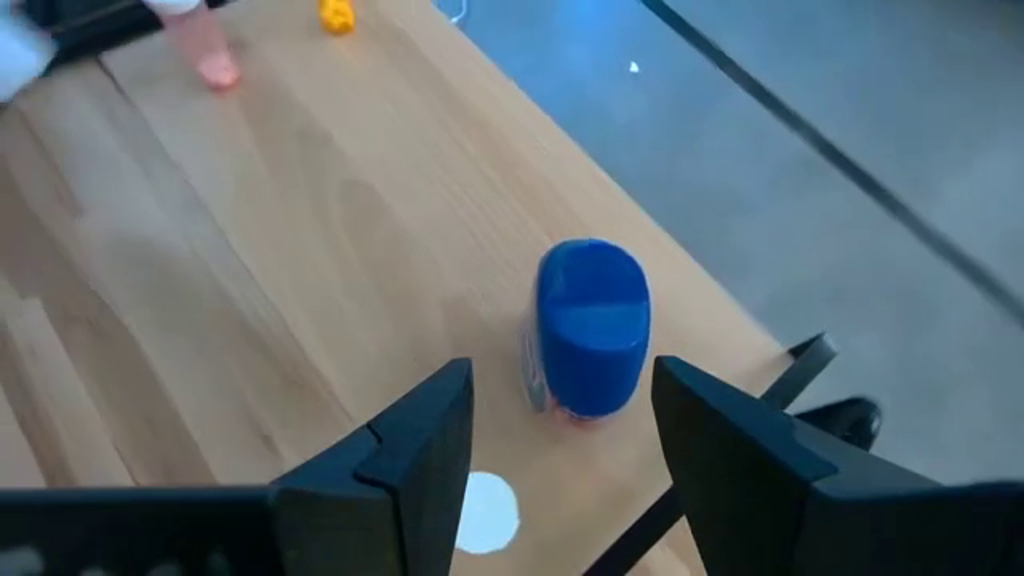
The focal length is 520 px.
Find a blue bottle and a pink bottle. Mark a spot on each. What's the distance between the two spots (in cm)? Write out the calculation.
Blue bottle: pixel (588, 317), depth ≈ 17.7 cm
Pink bottle: pixel (189, 24), depth ≈ 27.2 cm
Offset in the image plane ≈ 25.0 cm
Depth offset = 27.2 - 17.7 = 9.5 cm
Total distance = √(offset in the image plane² + depth offset²) = √(25.0² + 9.5²) = 26.7 cm
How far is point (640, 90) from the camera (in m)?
1.660
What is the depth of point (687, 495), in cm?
9.0
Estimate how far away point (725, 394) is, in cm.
8.5
